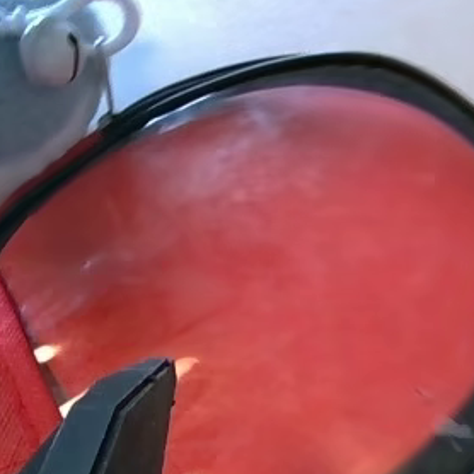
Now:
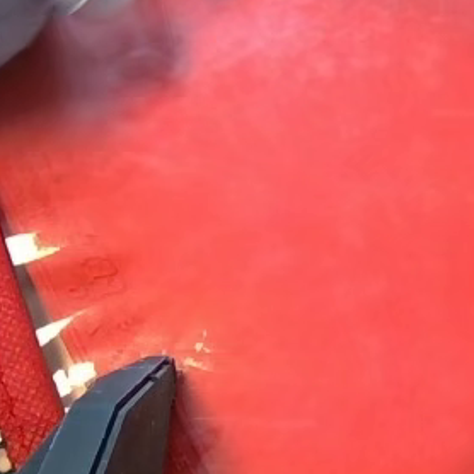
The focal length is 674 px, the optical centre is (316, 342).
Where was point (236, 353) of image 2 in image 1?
[199, 407]
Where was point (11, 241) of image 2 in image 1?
[37, 350]
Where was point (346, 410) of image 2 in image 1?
[279, 435]
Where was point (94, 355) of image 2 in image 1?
hidden
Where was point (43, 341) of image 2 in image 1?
[65, 417]
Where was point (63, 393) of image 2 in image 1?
hidden
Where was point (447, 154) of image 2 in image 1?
[338, 246]
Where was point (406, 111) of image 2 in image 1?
[307, 221]
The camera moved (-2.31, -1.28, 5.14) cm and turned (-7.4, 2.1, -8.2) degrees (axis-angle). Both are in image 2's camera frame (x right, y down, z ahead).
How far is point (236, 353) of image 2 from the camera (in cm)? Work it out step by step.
Match in image 1: (199, 407)
Lens distortion: small
Without the rotation = (199, 407) rotated by (7.4, -2.1, 8.2) degrees = (172, 301)
Parallax in x = 172 - 236 = -64 px
Pixels from centre = 172 - 316 = -144 px
Depth = (focal length * move right - pixels from centre * move ahead) / parallax = (674 * (-2.31) - (-144) * 5.14) / (-64) = (-1556.94 - (-740.16)) / (-64) = -816.78 / (-64) = 12.8 cm
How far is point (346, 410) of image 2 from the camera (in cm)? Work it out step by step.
Match in image 1: (279, 435)
Lens distortion: small
Without the rotation = (279, 435) rotated by (7.4, -2.1, 8.2) degrees = (248, 340)
Parallax in x = 248 - 346 = -98 px
Pixels from centre = 248 - 316 = -68 px
Depth = (focal length * move right - pixels from centre * move ahead) / parallax = (674 * (-2.31) - (-68) * 5.14) / (-98) = (-1556.94 - (-349.52)) / (-98) = -1207.42 / (-98) = 12.3 cm
